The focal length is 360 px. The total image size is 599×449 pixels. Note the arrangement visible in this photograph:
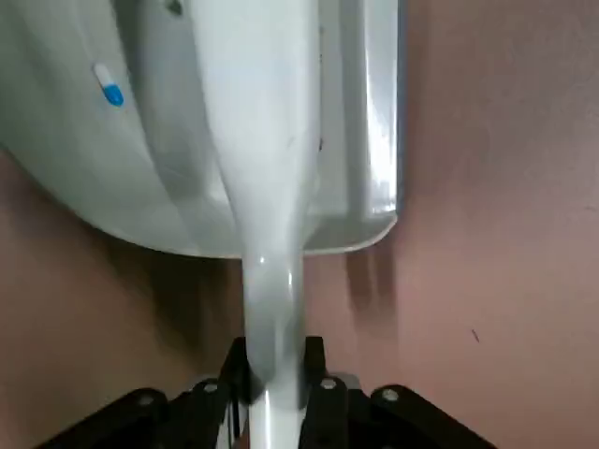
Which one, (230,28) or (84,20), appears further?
(84,20)

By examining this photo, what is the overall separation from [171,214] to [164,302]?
0.087 m

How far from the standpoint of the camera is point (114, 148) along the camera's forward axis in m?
0.171

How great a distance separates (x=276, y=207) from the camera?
0.114m

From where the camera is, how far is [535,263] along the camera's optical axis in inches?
8.05

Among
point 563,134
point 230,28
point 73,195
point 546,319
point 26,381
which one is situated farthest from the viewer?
point 26,381

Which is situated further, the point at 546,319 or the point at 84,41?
the point at 546,319

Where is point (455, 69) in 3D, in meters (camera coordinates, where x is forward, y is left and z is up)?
(0.173, -0.074, 0.075)

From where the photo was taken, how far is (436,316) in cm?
22.4

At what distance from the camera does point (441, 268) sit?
21.2 cm

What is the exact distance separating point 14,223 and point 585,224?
339 mm

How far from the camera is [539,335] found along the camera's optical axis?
0.222m

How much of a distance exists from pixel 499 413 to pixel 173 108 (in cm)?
28.1

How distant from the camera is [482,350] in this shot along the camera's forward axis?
0.753 feet

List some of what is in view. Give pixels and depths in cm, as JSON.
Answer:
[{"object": "scoop", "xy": [104, 179], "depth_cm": 16.4}, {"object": "white brush", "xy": [261, 179], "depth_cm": 11.1}]

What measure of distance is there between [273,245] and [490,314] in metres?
0.168

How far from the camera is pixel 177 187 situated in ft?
0.600

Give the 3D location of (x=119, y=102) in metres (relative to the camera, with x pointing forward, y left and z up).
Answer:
(0.171, 0.086, 0.059)
